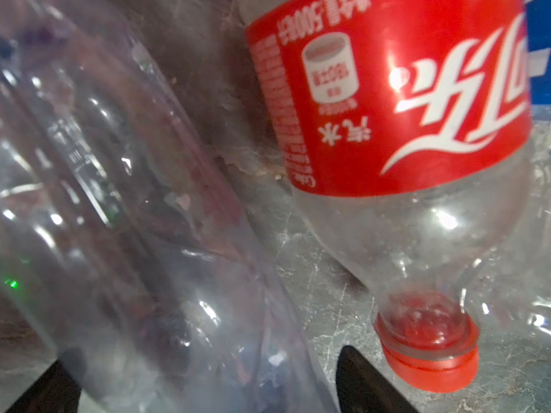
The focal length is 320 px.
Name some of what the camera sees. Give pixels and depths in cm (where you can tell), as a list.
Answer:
- clear bottle (103, 198)
- red-labelled bottle (396, 101): 7.1 cm

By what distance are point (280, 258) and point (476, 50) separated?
3.50 inches

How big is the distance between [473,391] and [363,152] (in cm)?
21.5

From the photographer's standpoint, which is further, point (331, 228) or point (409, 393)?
point (409, 393)

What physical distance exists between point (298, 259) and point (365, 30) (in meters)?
0.091

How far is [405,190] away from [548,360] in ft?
0.856

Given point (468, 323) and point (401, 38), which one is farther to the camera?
point (468, 323)

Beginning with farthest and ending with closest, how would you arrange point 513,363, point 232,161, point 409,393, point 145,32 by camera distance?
point 513,363, point 409,393, point 232,161, point 145,32

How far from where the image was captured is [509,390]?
249mm

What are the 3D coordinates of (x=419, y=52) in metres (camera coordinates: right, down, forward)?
(0.027, -0.028, 0.067)

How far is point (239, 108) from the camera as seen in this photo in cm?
11.0

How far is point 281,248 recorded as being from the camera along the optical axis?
13.3cm

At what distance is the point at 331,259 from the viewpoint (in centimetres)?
14.8

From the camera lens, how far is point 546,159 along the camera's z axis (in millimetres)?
120

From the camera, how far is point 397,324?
124mm

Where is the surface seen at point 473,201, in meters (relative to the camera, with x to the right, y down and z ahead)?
(0.044, -0.002, 0.084)

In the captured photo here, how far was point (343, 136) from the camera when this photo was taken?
0.253 ft

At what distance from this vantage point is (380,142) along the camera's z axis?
2.96 inches
